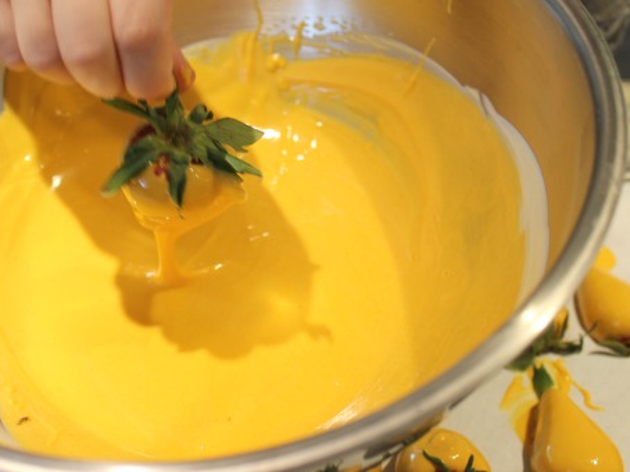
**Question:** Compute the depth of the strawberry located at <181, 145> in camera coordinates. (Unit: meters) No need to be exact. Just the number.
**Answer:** 0.41

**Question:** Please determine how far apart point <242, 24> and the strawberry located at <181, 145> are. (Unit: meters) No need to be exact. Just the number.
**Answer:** 0.09

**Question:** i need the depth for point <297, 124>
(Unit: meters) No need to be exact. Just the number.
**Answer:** 0.49

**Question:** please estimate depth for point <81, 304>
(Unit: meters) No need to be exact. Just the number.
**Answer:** 0.44

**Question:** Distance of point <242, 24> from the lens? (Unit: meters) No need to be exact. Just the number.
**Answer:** 0.49

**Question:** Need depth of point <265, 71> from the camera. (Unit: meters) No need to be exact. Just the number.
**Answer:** 0.49

